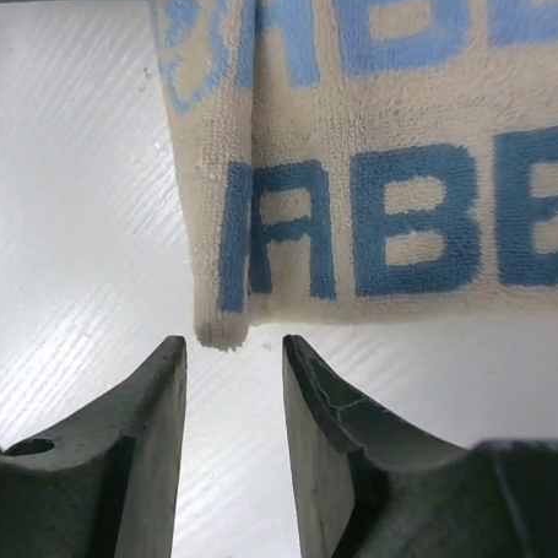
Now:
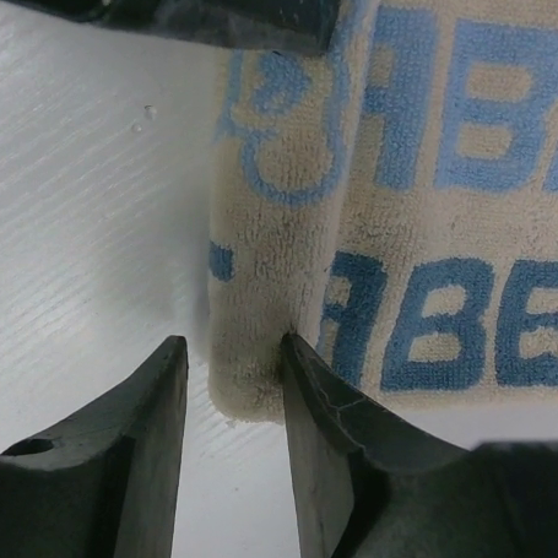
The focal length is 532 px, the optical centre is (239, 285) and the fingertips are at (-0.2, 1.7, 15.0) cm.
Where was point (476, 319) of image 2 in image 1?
[463, 212]
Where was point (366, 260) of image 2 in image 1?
[309, 164]
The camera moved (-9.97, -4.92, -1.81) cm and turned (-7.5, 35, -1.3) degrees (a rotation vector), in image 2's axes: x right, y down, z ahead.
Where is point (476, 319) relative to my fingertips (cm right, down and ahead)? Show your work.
Same point in image 1: (463, 212)
Lens distortion: small
Corrected for the turn = (463, 212) rotated by (7.5, -35, 1.3) degrees = (127, 145)
Shift in x = 127 - 476 = -349 px
Pixels from centre = 127 - 239 = -112 px
Depth = (focal length * move right - pixels from centre * move ahead) / shift = (532 * (-9.97) - (-112) * (-1.81)) / (-349) = (-5304.04 - 202.72) / (-349) = -5506.76 / (-349) = 15.8 cm
Right of the camera = (x - centre x) * depth / focal length = (476 - 239) * 15.8 / 532 = 7.0 cm
Down from the camera = (y - centre y) * depth / focal length = (319 - 285) * 15.8 / 532 = 1.0 cm
Offset = (right, down, depth) - fingertips = (7.0, 1.0, 15.8) - (-0.2, 1.7, 15.0) = (7.2, -0.7, 0.8) cm
Between the fingers? no
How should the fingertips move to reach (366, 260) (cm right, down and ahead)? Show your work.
Same point in image 1: (309, 164)
Lens distortion: small
Corrected for the turn = (309, 164) rotated by (7.5, -35, 1.3) degrees = (-39, 64)
Shift in x = -39 - 366 = -405 px
Pixels from centre = -39 - 239 = -278 px
Depth = (focal length * move right - pixels from centre * move ahead) / shift = (532 * (-9.97) - (-278) * (-1.81)) / (-405) = (-5304.04 - 503.18) / (-405) = -5807.22 / (-405) = 14.3 cm
Right of the camera = (x - centre x) * depth / focal length = (366 - 239) * 14.3 / 532 = 3.4 cm
Down from the camera = (y - centre y) * depth / focal length = (260 - 285) * 14.3 / 532 = -0.7 cm
Offset = (right, down, depth) - fingertips = (3.4, -0.7, 14.3) - (-0.2, 1.7, 15.0) = (3.6, -2.4, -0.7) cm
Between the fingers? no
